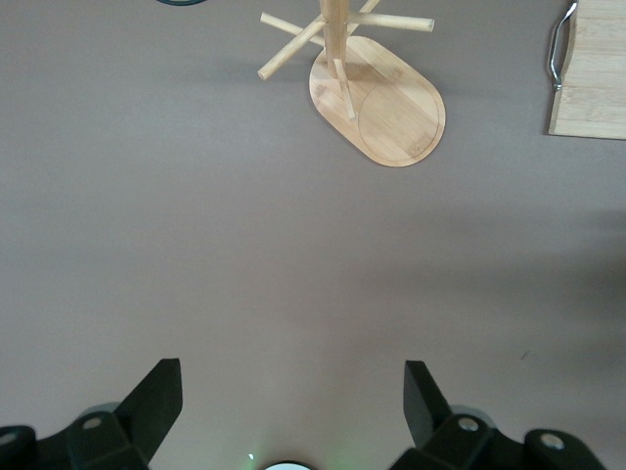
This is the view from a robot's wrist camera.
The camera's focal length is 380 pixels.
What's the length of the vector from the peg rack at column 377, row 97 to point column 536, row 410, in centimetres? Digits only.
59.2
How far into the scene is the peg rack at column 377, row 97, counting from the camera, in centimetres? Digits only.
55.7
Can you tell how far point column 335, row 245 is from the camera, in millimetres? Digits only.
614
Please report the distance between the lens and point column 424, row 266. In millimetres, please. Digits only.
613
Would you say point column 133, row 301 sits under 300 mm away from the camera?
no
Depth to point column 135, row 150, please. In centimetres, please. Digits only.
60.1
